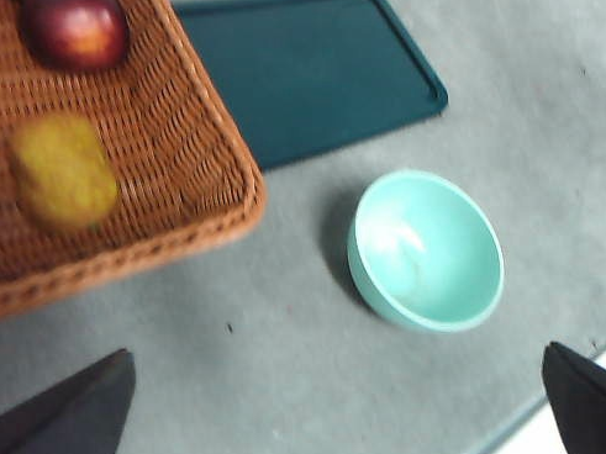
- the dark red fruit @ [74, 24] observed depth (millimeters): 360
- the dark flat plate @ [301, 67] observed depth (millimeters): 495
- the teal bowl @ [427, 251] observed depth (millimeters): 453
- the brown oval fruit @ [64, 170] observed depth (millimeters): 318
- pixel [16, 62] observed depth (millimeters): 391
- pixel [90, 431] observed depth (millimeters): 107
